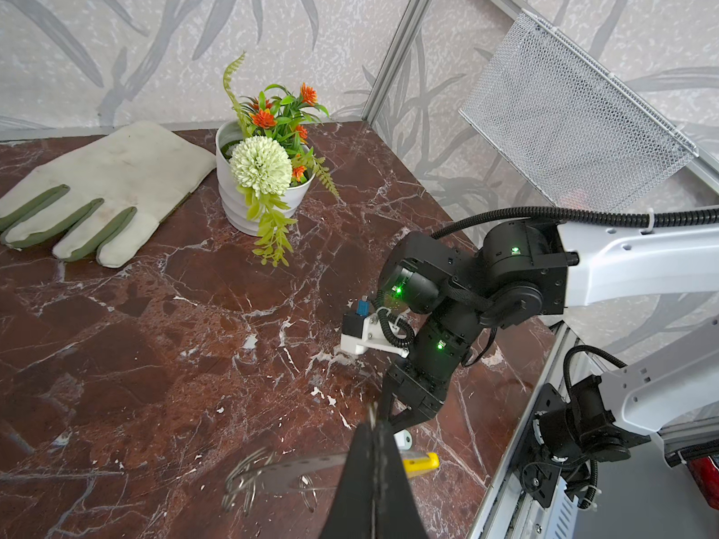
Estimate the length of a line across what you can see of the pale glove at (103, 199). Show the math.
Real span ~ 15.3 cm
Edge pixels: (65, 154), (142, 244)
Apparent span = sqrt((142 - 65)**2 + (244 - 154)**2) = 118 px
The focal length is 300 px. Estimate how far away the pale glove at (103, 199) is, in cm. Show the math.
Distance = focal length * real span / apparent span = 300 * 15.3 / 118 = 38.9 cm
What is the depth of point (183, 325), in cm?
35.7
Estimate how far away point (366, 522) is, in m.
0.060
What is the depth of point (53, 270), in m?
0.329
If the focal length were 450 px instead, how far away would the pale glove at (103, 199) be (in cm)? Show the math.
Distance = focal length * real span / apparent span = 450 * 15.3 / 118 = 58.3 cm
